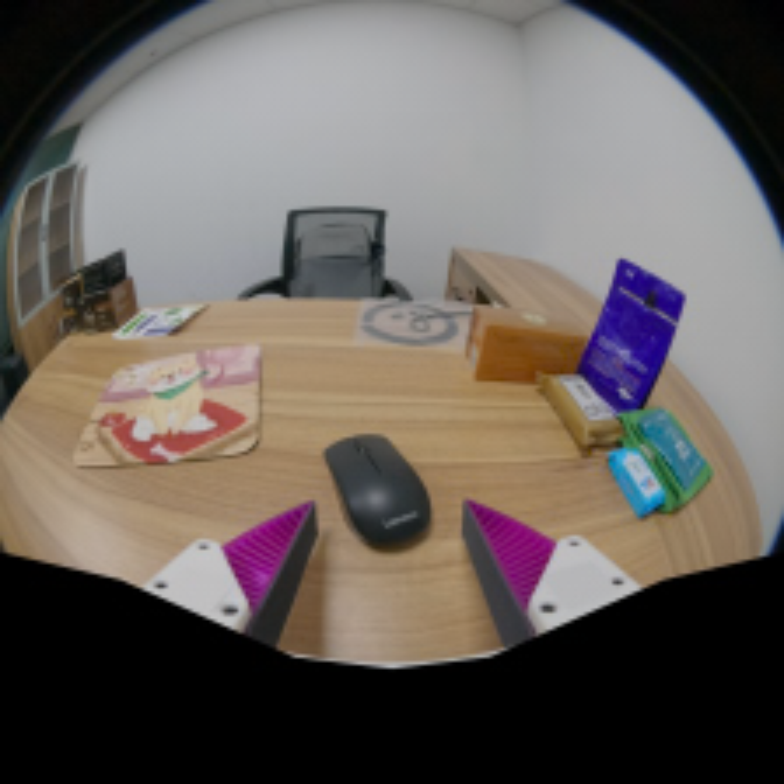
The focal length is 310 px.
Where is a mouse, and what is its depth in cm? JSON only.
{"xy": [386, 502], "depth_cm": 19.4}
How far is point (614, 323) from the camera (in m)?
0.330
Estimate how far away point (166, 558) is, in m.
0.153
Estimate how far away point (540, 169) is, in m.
1.093
